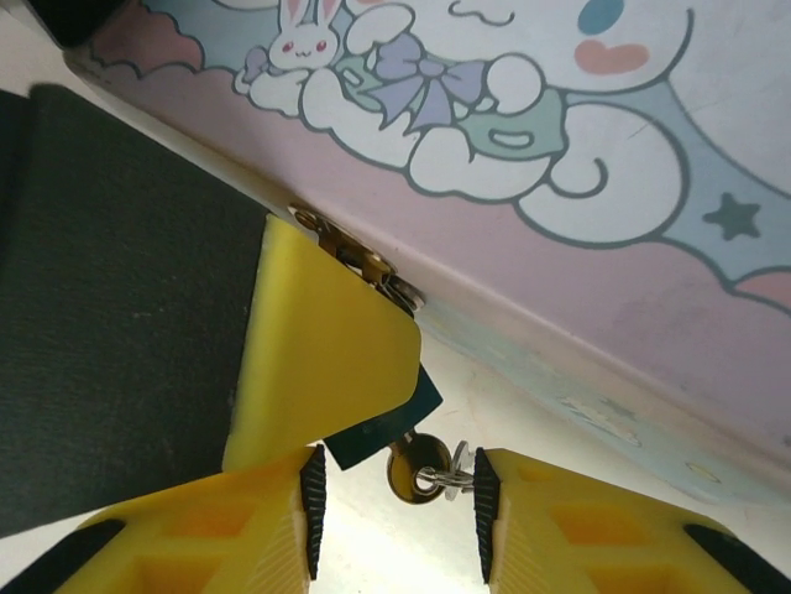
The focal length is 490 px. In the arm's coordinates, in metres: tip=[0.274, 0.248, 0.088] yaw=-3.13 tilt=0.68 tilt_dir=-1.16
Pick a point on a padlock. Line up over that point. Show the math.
Padlock: pixel (384, 427)
Where the gripper would land: (464, 428)
Offset right in the picture ≈ -0.003 m
Offset up in the picture ≈ 0.009 m
Picture right, in the arm's axes = (cos(yaw), sin(yaw)) = (cos(-3.13), sin(-3.13)) = (-1.000, -0.012)
Picture up, in the arm's axes = (-sin(yaw), cos(yaw)) = (0.012, -1.000)
Move = offset right × picture right + offset up × picture up = -0.003 × (-1.000, -0.012) + 0.009 × (0.012, -1.000) = (0.003, -0.009) m
New position = tip + move = (0.274, 0.248) + (0.003, -0.009) = (0.277, 0.239) m
Length of the move = √(0.003² + (-0.009)²) = 0.009 m
Lined up to begin with (within 0.02 m)? 0.009 < 0.02, so yes
